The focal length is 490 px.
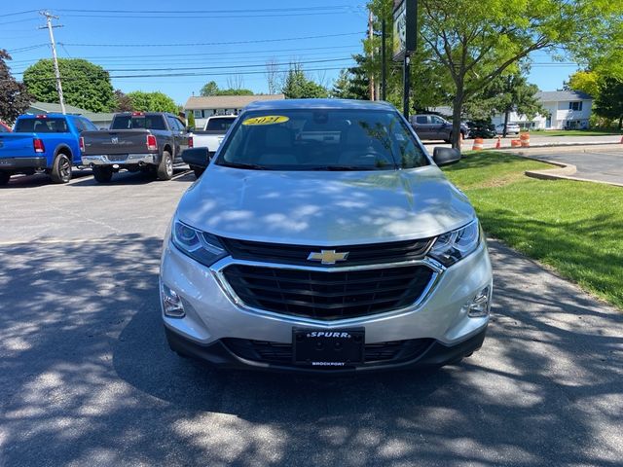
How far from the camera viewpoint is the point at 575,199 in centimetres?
839

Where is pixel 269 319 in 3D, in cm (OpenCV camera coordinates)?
(-22, 45, 256)

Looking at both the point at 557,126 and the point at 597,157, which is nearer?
the point at 597,157

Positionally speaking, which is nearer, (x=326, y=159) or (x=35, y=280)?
(x=326, y=159)

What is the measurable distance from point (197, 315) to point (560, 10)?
14083 mm

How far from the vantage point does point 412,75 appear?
17391mm

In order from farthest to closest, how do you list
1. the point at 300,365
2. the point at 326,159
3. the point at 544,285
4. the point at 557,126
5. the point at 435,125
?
the point at 557,126, the point at 435,125, the point at 544,285, the point at 326,159, the point at 300,365

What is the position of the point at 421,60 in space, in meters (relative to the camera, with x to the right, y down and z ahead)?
(3.69, -5.77, 16.41)

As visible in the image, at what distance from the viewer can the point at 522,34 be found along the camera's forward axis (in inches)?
551

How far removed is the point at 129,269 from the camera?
5582mm

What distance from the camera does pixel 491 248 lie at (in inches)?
244

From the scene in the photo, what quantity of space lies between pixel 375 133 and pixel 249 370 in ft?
8.16

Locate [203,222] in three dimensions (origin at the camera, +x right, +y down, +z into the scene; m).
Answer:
(-0.62, -0.06, 2.84)

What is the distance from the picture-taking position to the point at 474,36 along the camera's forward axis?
14414 mm

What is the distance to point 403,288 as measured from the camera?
2.64 m

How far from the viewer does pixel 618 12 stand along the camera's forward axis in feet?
40.8

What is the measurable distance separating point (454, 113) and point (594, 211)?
10.3 metres

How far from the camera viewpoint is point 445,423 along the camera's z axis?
2746 millimetres

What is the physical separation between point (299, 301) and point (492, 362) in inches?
64.8

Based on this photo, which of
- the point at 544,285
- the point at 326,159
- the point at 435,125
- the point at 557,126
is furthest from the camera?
the point at 557,126

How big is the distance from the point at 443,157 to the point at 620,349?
2177 millimetres

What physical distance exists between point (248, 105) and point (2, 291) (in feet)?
10.2

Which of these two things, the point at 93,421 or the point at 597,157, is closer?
the point at 93,421
